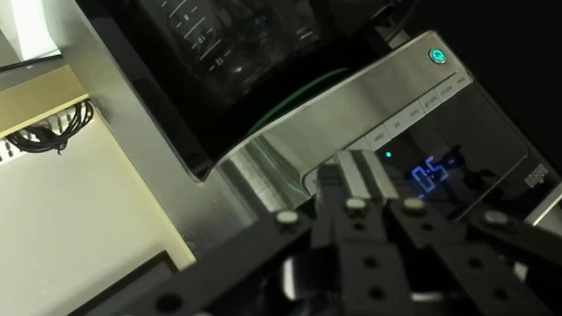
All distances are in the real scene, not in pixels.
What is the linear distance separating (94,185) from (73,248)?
7.9 cm

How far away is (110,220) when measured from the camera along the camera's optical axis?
1.929 feet

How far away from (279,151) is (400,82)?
0.095 m

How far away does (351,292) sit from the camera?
92 millimetres

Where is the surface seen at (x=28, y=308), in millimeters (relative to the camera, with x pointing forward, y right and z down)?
(526, -275, 163)

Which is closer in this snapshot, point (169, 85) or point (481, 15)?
point (169, 85)

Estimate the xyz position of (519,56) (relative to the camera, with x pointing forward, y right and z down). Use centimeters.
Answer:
(65.3, 32.3, -13.8)

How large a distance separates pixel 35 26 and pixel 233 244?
390mm

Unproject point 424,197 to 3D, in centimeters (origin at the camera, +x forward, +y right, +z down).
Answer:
(26.9, 7.9, 2.1)

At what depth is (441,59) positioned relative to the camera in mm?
314

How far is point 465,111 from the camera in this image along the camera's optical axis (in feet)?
0.992

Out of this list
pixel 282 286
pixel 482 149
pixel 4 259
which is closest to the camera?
pixel 282 286

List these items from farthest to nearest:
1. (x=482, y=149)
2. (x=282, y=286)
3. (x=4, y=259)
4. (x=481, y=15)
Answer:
(x=481, y=15) → (x=4, y=259) → (x=482, y=149) → (x=282, y=286)

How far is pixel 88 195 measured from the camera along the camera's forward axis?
0.591 meters

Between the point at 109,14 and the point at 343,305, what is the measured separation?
297 mm

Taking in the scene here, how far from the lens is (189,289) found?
0.322 ft

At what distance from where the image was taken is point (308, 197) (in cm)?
24.8

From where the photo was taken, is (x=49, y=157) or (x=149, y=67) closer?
(x=149, y=67)

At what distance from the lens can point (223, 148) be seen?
1.074 feet

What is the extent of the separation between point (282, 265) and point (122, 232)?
51.4 centimetres

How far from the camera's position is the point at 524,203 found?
0.945ft

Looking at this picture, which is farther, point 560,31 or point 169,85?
point 560,31

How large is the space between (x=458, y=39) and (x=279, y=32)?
472mm
